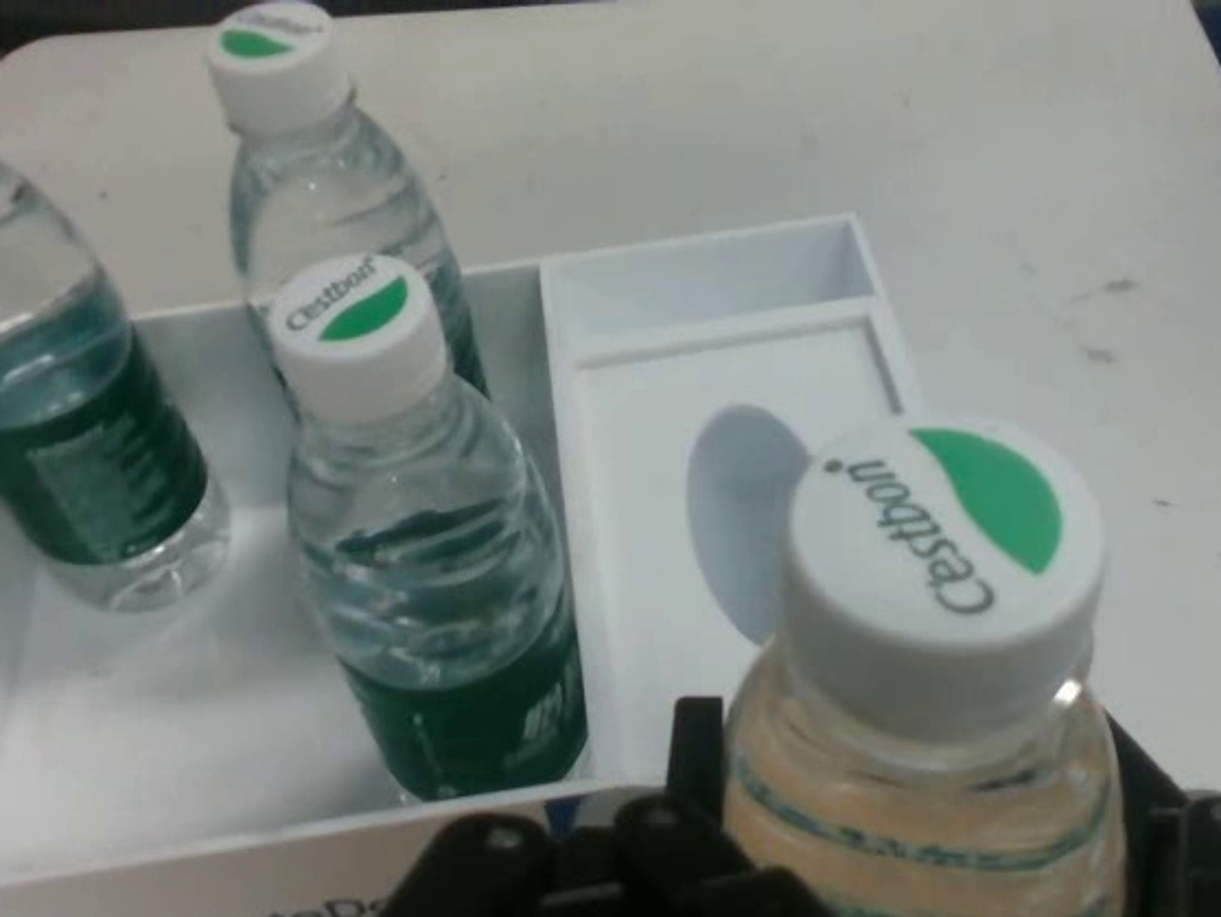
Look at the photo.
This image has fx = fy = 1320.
Q: To approach the white cap near [353, 322] from the side away from the neighbour bottle near [926, 854], do I come in from the right or left, in the camera view?
a: left
b: right
A: a: left
Q: Which side edge of the image, right or left, would the white cap near [353, 322] reach first if pushed sideways along the shortest route out?
a: left
b: right
A: a: left
